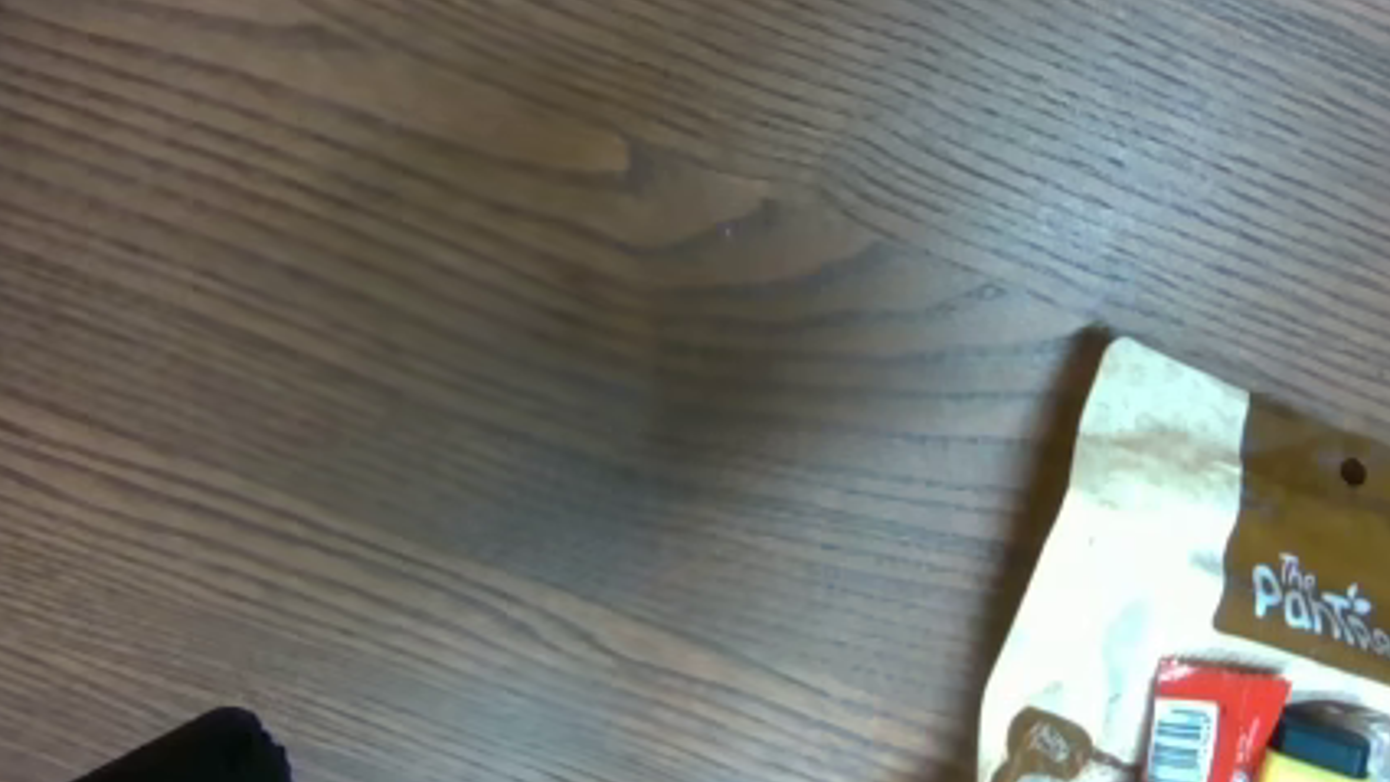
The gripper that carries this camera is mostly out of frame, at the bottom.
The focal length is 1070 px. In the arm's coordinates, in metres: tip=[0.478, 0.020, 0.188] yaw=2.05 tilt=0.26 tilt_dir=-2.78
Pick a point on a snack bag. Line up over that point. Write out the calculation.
Snack bag: at (1273, 551)
Going straight down, the gripper lands at: (800, 380)
Gap right in the picture: about 0.118 m
Gap up in the picture: about -0.036 m
Picture right, in the arm's axes = (cos(yaw), sin(yaw)) = (cos(2.05), sin(2.05)) = (-0.461, 0.887)
Picture up, in the arm's axes = (-sin(yaw), cos(yaw)) = (-0.887, -0.461)
Move = gap right * picture right + gap up * picture up = 0.118 * (-0.461, 0.887) + (-0.036) * (-0.887, -0.461) = (-0.022, 0.121) m
Goal = tip + move = (0.478, 0.020) + (-0.022, 0.121) = (0.456, 0.141) m
Length of the move = sqrt((-0.022)^2 + 0.121^2) = 0.123 m
Lined up already (within 0.02 m)? 0.123 >= 0.02, so no
